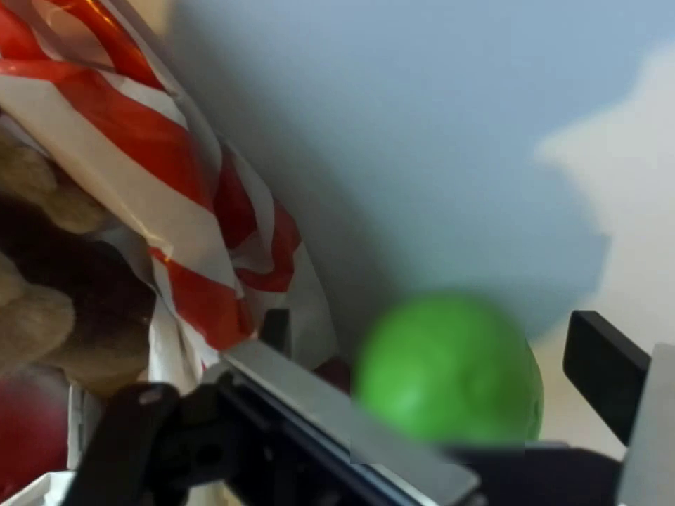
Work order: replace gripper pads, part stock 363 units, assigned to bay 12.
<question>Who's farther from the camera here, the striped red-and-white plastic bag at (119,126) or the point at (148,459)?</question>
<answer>The striped red-and-white plastic bag at (119,126) is more distant.</answer>
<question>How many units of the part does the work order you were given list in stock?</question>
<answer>363 units</answer>
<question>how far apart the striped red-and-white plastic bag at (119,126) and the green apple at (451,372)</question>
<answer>Estimated: 13.8 cm.</answer>
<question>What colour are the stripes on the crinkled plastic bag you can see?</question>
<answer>The stripes are red and white.</answer>
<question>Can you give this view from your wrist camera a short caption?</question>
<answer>Gripper closing around a round object beside a bag</answer>
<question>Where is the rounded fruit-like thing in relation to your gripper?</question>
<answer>It is between the jaws of my gripper.</answer>
